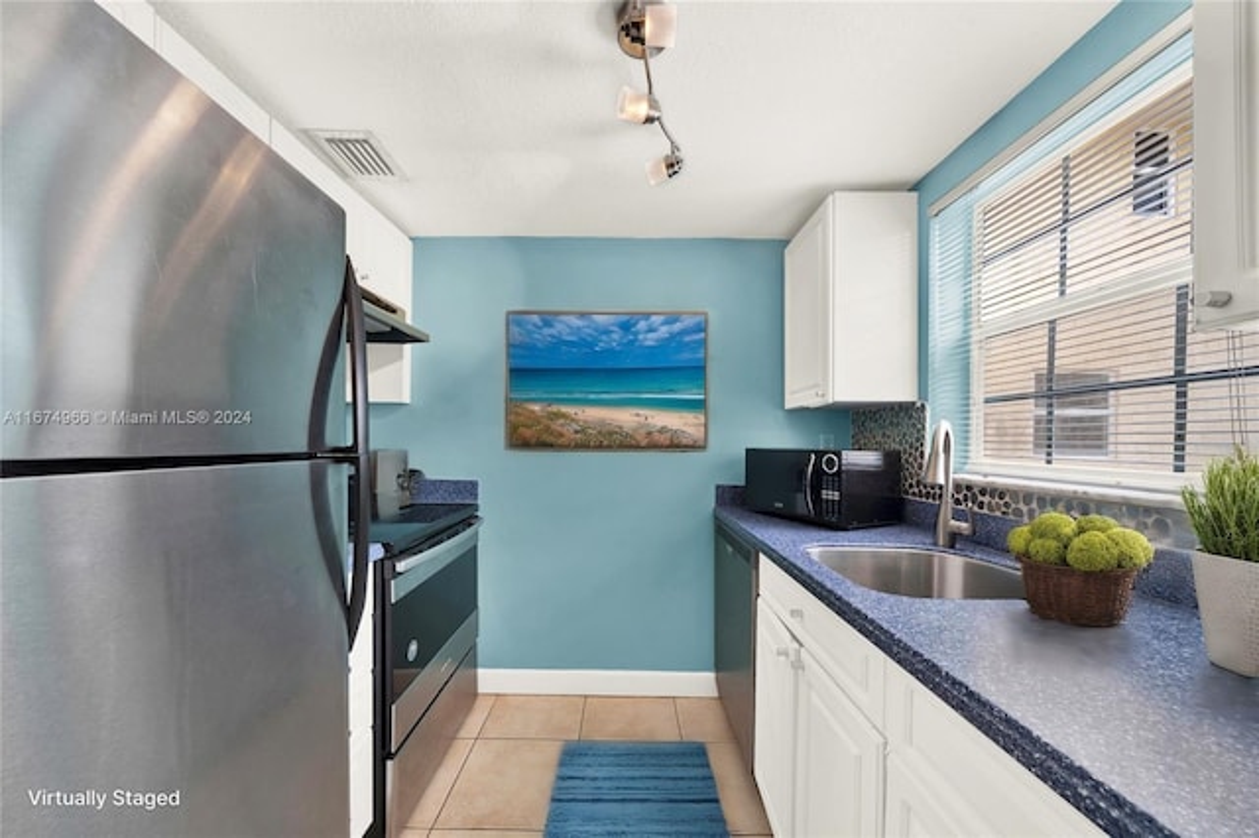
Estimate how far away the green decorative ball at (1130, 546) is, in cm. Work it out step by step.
Edge pixels: (1106, 531), (1152, 561)
Actual span ≈ 9.9 cm
Span in pixels = √((1152 − 1106)² + (561 − 531)²) = 55 px
Focal length ≈ 510 px
Distance from the camera = focal length × actual span ÷ span in pixels = 510 × 9.9 ÷ 55 = 91.8 cm
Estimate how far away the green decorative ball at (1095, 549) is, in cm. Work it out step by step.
Edge pixels: (1066, 557), (1117, 557)
Actual span ≈ 9.4 cm
Span in pixels = 1117 − 1066 = 51 px
Distance from the camera = focal length × actual span ÷ span in pixels = 510 × 9.4 ÷ 51 = 94.0 cm
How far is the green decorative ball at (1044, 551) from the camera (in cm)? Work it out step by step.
Edge pixels: (1027, 551), (1065, 551)
Actual span ≈ 7.3 cm
Span in pixels = 1065 − 1027 = 38 px
Distance from the camera = focal length × actual span ÷ span in pixels = 510 × 7.3 ÷ 38 = 98.0 cm
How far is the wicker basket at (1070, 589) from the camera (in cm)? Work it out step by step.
Edge pixels: (1023, 589), (1131, 600)
Actual span ≈ 20.1 cm
Span in pixels = √((1131 − 1023)² + (600 − 589)²) = 109 px
Distance from the camera = focal length × actual span ÷ span in pixels = 510 × 20.1 ÷ 109 = 94.0 cm
